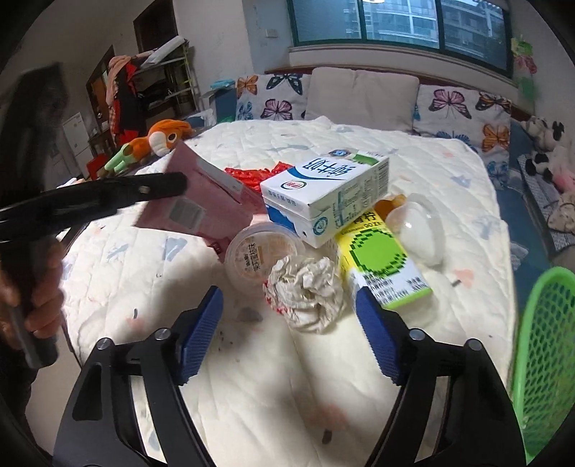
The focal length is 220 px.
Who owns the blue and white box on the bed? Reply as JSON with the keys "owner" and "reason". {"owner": null, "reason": "The photo does not show who owns the box."}
What distance separates the spot near 262,251 from the camera? No need to be exact. Tell me briefly. That's 19 cm.
For the log: distance between the spot near 262,251 and the crumpled paper ball near 306,291? No need to be exact. Tell me briefly. About 6 cm apart.
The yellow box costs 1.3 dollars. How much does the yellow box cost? 1.3 dollars
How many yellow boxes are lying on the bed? There is one yellow box on the bed.
What's the camera depth reading for the crumpled paper ball near 306,291? No need to be exact. Tell me briefly. Its depth is about 15 cm.
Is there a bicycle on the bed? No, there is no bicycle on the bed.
What is the depth value of pixel 110,246? No need to be exact. Tell me briefly. Estimated at 28 cm.
